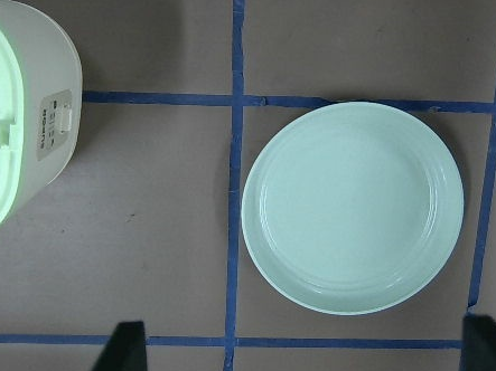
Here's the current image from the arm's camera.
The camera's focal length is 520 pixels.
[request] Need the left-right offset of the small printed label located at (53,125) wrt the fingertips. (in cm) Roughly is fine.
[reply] left by 16
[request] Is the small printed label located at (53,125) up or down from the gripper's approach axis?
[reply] up
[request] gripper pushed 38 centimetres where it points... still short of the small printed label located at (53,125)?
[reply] Nope.
